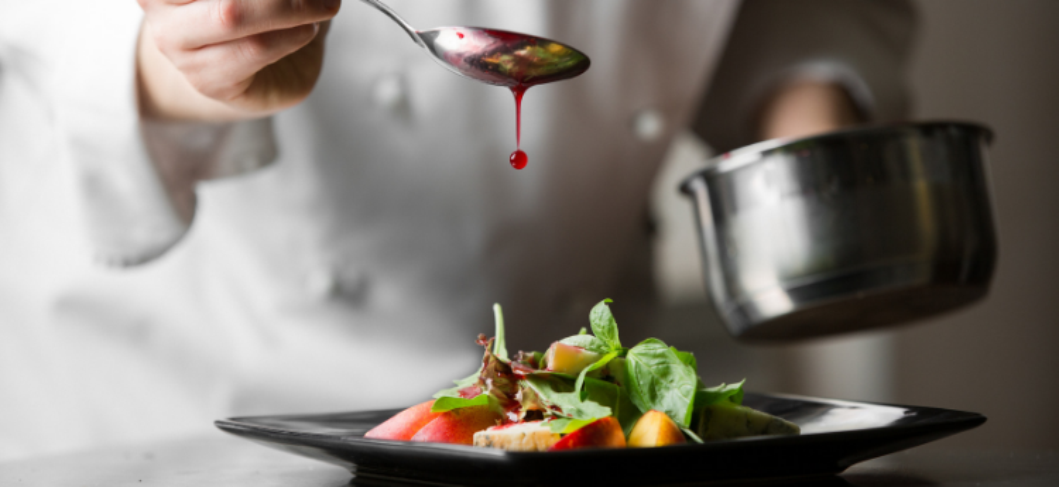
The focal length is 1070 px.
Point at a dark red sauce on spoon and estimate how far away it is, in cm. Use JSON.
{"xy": [506, 64], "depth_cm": 43.7}
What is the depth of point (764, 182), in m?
0.557
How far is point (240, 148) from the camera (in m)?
0.699
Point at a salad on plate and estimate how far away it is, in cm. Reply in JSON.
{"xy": [581, 397], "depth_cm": 37.1}
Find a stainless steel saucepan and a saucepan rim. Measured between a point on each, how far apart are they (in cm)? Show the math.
Stainless steel saucepan: pixel (847, 229), depth: about 54.3 cm
Saucepan rim: pixel (788, 143), depth: about 53.8 cm
Difference across the image: about 5.3 cm
Depth difference = 54.3 - 53.8 = 0.5 cm
Total distance = sqrt(difference across the image^2 + depth difference^2) = sqrt(5.3^2 + 0.5^2) = 5.3 cm
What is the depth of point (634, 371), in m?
0.388
